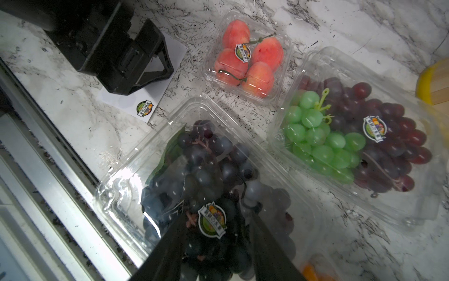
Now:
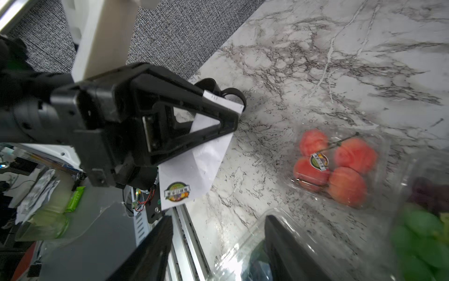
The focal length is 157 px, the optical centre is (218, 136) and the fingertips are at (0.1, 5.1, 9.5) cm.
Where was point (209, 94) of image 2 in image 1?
out of view
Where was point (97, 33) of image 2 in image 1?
out of view
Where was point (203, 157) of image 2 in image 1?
out of view
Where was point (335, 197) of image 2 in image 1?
[251, 88]
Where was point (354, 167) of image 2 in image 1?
[269, 63]
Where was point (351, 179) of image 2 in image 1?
[266, 72]
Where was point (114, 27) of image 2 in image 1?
out of view
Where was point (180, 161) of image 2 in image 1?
out of view
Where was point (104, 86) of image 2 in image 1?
out of view
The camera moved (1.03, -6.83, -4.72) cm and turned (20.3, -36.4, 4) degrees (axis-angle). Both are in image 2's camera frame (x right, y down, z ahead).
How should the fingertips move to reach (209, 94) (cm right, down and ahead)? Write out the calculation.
Match in image 1: out of view, so can't triangulate
Estimated depth ≈ 12.7 cm
Right of the camera ≈ -0.8 cm
Down from the camera ≈ -3.1 cm
From the fingertips = (right, down, depth) - fingertips = (-0.8, -3.1, 12.7) - (0.1, 5.1, 9.5) = (-0.9, -8.2, 3.2) cm
Between the fingers? no
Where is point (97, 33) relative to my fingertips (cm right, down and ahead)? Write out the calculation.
Match in image 1: out of view, so can't triangulate
Estimated depth ≈ 8.8 cm
Right of the camera ≈ -6.8 cm
Down from the camera ≈ -5.4 cm
From the fingertips = (right, down, depth) - fingertips = (-6.8, -5.4, 8.8) - (0.1, 5.1, 9.5) = (-6.9, -10.5, -0.7) cm
Between the fingers? no
